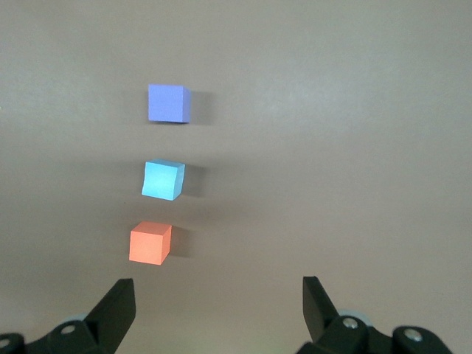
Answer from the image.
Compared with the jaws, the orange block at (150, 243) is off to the left.
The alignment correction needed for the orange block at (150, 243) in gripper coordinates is 0.150m left and 0.106m down.
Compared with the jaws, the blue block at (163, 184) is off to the left.
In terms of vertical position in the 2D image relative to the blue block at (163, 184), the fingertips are further down.
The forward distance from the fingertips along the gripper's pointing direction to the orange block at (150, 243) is 0.362m.
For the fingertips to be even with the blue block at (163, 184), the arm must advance 0.346m.
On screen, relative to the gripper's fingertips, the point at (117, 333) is lower.
